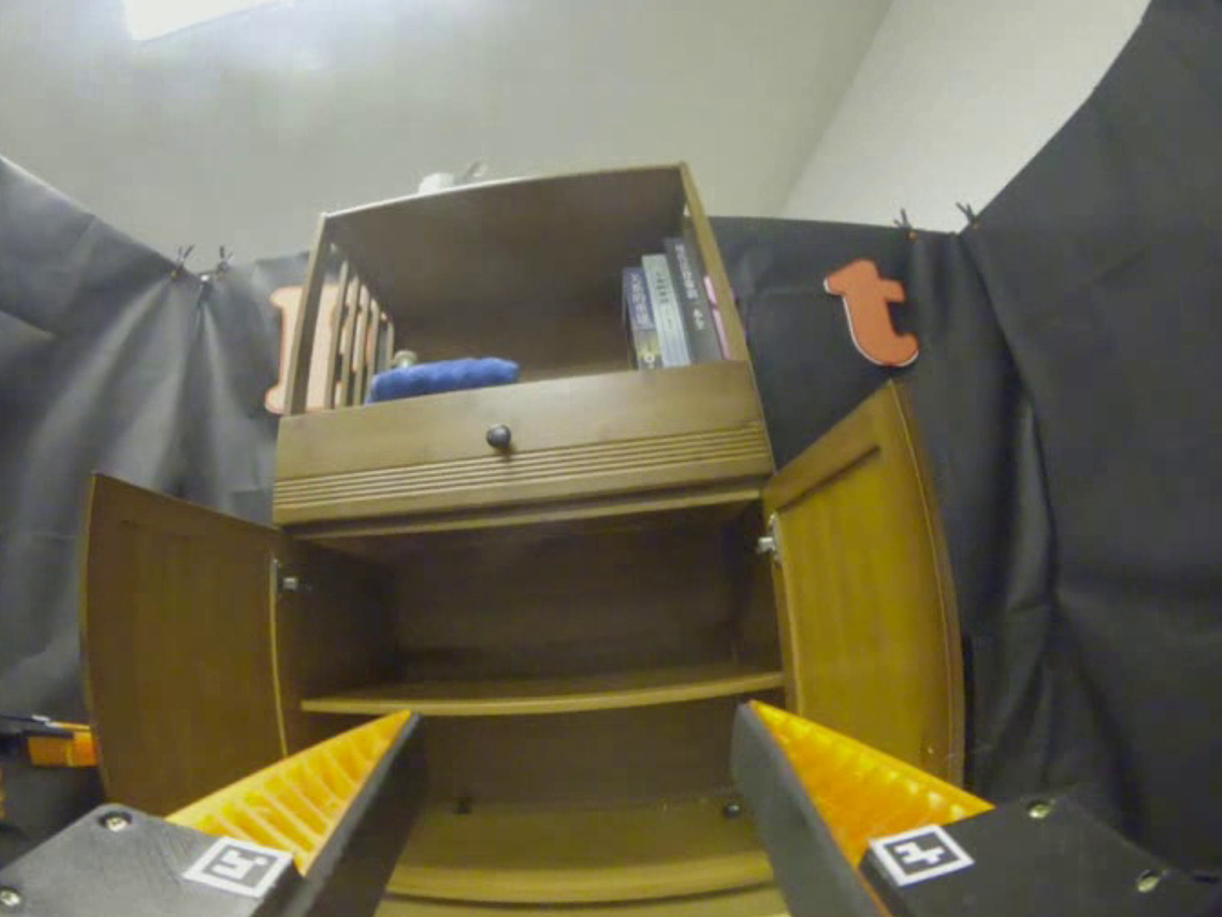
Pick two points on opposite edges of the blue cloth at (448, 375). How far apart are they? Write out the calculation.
Physical size ≈ 18.5 cm
Endpoints: (369, 387), (519, 366)
Size in pixels = √((519 - 369)² + (387 - 366)²) = 151 px
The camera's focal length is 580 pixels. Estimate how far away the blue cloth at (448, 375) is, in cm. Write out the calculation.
Depth = focal length × physical size / size in pixels = 580 × 18.5 / 151 = 71.1 cm
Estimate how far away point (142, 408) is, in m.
0.856
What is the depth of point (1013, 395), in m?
0.975
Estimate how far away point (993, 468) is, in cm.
93.9
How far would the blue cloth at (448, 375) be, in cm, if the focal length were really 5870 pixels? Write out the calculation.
Depth = focal length × physical size / size in pixels = 5870 × 18.5 / 151 = 719.2 cm
